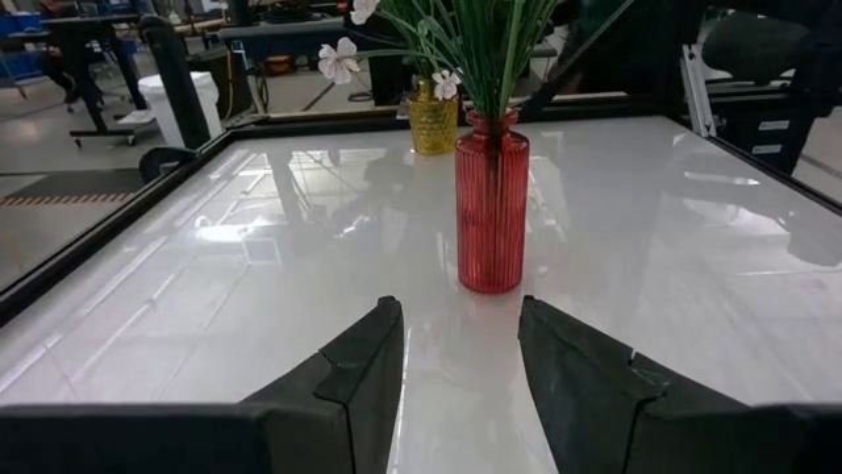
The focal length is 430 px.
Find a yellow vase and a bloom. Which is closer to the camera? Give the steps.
Yellow vase: pixel (434, 113), depth ≈ 57.0 cm
Bloom: pixel (337, 63), depth ≈ 33.7 cm
Compare the depths: 33.7 < 57.0
Answer: bloom
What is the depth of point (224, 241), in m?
0.430
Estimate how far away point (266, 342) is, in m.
0.302
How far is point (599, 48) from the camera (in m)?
0.654
